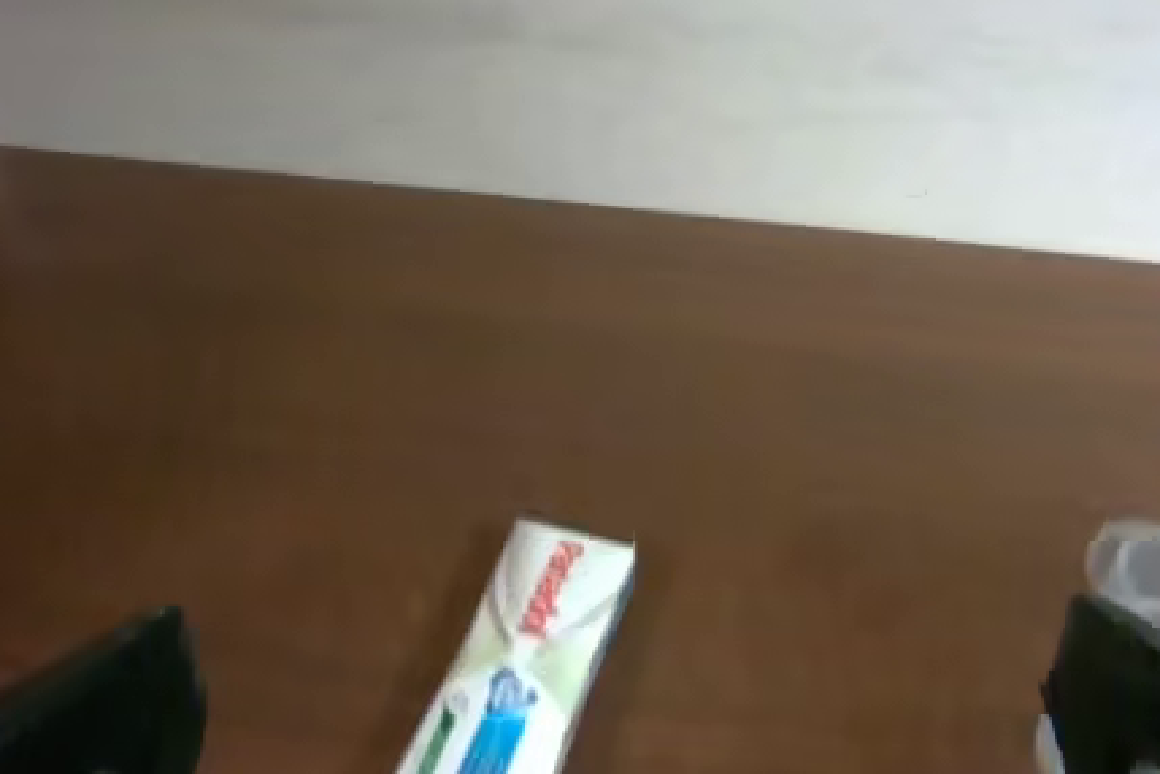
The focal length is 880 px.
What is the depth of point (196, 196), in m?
0.621
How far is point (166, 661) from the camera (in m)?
0.088
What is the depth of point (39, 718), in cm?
7.0
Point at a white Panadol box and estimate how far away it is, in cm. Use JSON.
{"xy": [479, 769], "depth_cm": 27.0}
